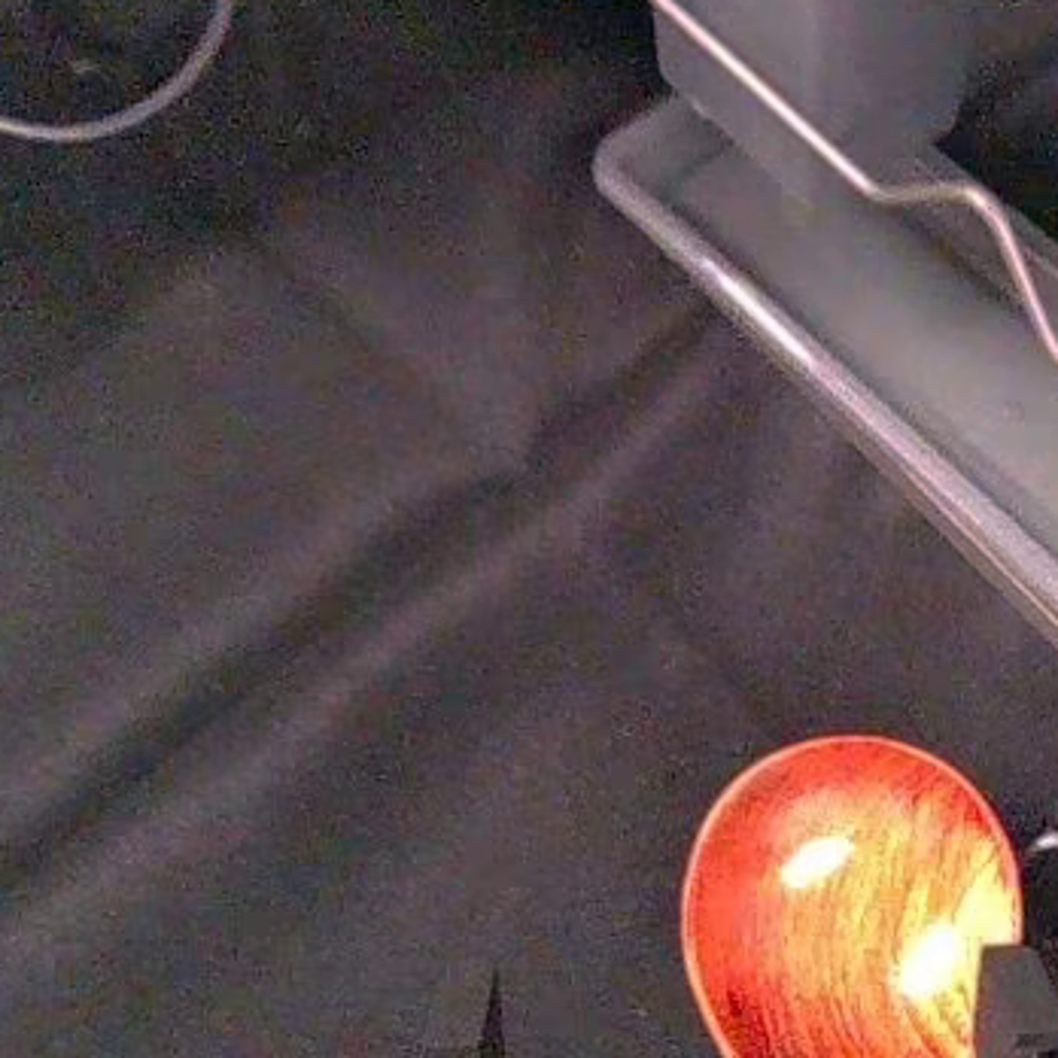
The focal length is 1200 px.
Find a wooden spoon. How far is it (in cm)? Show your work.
Pixel: (852, 874)
Edge pixels: (714, 1035), (1019, 914)
Size in pixels = √((1019 - 714)² + (1035 - 914)²) = 328 px
Actual size ≈ 5.7 cm
Distance from the camera = focal length × actual size / size in pixels = 1200 × 5.7 / 328 = 20.9 cm
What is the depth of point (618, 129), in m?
0.32
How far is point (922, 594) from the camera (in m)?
0.26
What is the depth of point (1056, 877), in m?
0.23
